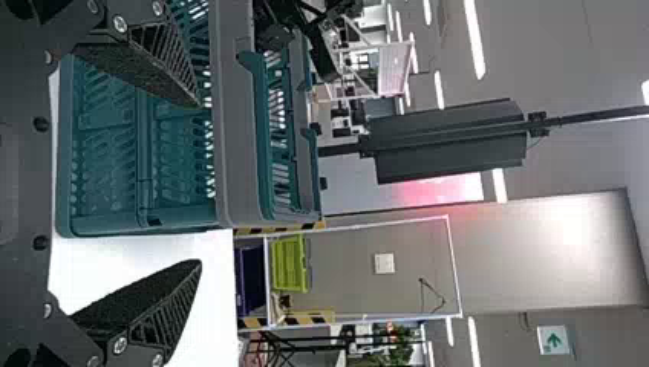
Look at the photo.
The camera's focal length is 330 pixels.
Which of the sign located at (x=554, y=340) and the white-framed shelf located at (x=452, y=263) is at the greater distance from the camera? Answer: the sign
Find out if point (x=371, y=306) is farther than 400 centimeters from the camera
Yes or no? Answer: no
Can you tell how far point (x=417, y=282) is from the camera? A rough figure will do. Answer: 223 centimeters
